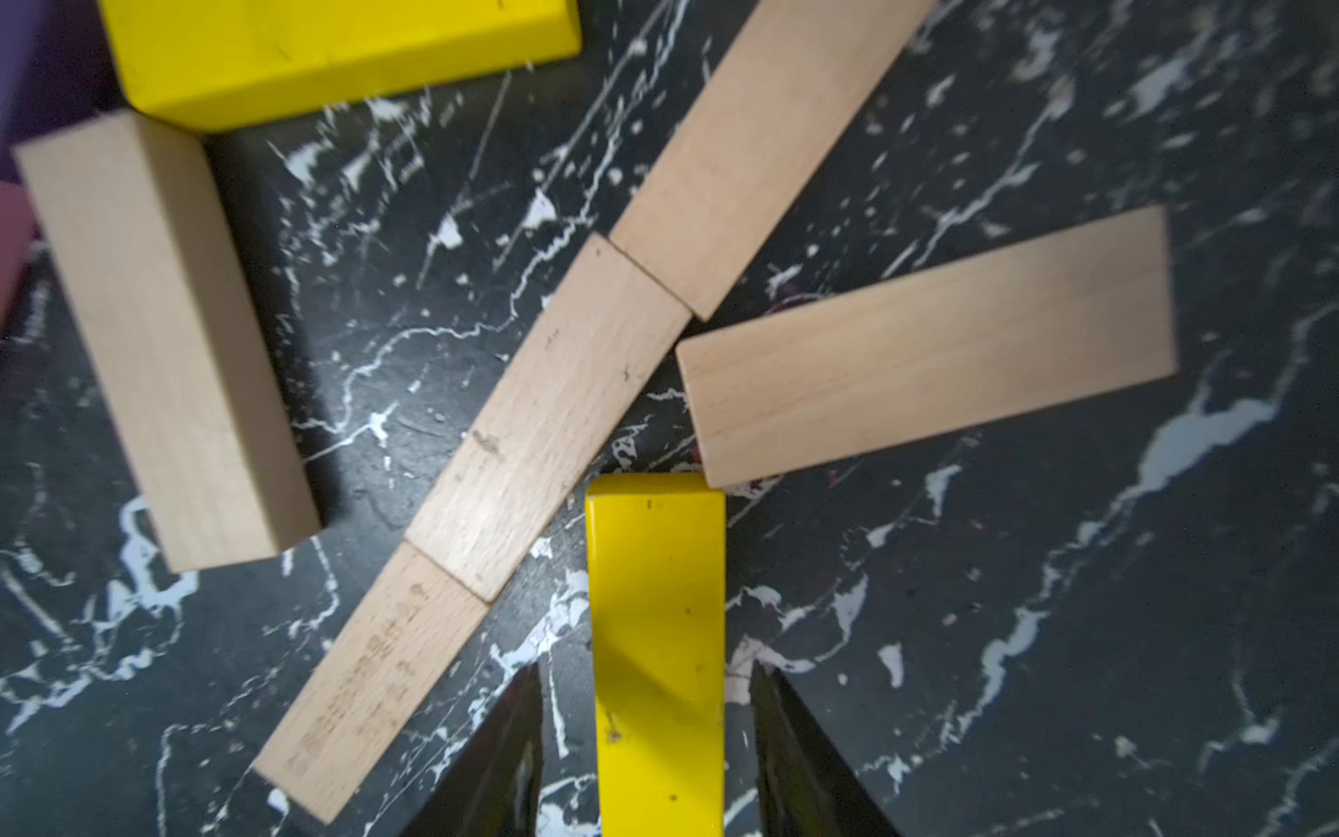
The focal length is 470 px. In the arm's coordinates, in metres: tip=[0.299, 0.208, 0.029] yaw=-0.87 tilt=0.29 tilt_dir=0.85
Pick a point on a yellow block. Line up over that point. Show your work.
Yellow block: at (656, 579)
Going straight down, the gripper lands at: (653, 684)
Gap right in the picture ≈ 0.001 m
Gap up in the picture ≈ 0.021 m
Picture right, in the arm's axes = (cos(yaw), sin(yaw)) = (cos(-0.87), sin(-0.87)) = (0.645, -0.764)
Picture up, in the arm's axes = (-sin(yaw), cos(yaw)) = (0.764, 0.645)
Move = gap right * picture right + gap up * picture up = 0.001 * (0.645, -0.764) + 0.021 * (0.764, 0.645) = (0.017, 0.013) m
Target = tip + move = (0.299, 0.208) + (0.017, 0.013) = (0.316, 0.221) m
Distance to move = sqrt(0.017^2 + 0.013^2) = 0.021 m
Lined up before the move (within 0.02 m)? 0.021 >= 0.02, so no
